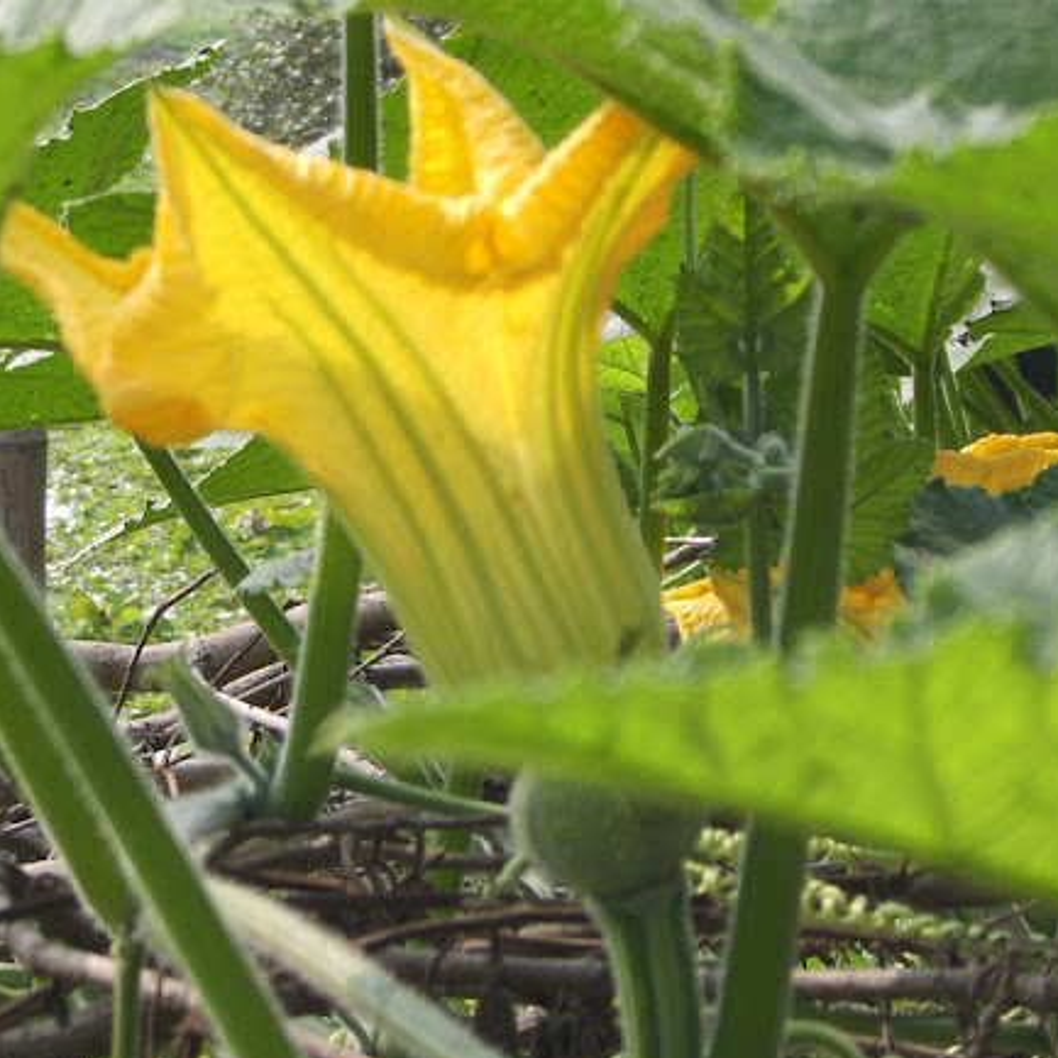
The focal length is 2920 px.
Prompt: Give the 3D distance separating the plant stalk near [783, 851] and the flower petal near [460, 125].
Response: 14.8 centimetres

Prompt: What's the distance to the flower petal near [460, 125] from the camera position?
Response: 54.8 centimetres

